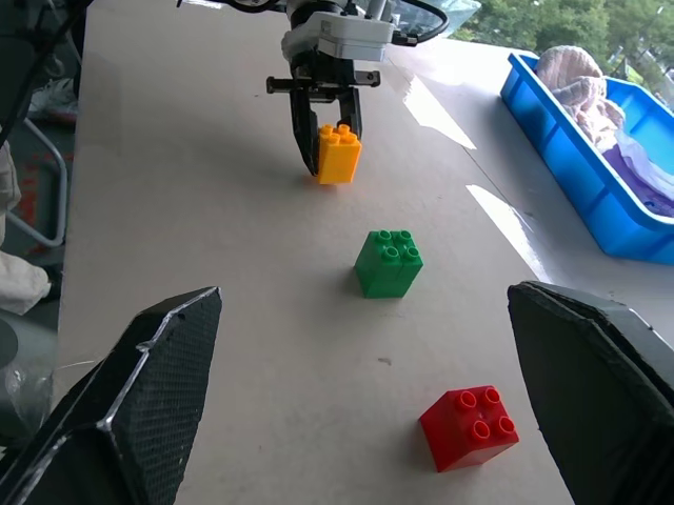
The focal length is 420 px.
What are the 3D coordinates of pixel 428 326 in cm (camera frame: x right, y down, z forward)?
(6.6, 5.1, 28.3)

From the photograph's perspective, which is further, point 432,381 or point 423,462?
point 432,381

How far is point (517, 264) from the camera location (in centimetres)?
35.5

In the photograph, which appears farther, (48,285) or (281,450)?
(48,285)

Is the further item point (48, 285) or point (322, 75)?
point (48, 285)

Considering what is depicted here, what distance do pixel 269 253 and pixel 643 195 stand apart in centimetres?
37.3

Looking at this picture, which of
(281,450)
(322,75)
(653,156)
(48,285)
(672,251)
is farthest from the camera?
(48,285)

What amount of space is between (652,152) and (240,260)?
0.54 meters

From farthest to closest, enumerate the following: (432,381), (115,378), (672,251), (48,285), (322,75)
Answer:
(48,285) → (672,251) → (322,75) → (432,381) → (115,378)

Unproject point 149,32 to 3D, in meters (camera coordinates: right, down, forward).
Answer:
(-0.196, -0.238, 0.445)

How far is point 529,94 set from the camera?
1.616 ft

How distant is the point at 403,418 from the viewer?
0.23 metres

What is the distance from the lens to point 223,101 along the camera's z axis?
397 millimetres

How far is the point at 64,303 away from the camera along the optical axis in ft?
0.76

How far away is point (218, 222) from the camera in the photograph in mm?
298

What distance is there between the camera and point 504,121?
0.55 meters

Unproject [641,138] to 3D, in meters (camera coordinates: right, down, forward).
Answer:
(0.400, -0.147, 0.528)

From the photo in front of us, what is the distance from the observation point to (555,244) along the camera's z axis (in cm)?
39.0

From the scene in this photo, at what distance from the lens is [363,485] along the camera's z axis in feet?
0.68

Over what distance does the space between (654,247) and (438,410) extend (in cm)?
30.2

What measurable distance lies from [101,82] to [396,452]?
14.97 inches

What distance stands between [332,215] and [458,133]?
24.5cm

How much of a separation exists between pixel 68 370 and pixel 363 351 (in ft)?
0.53
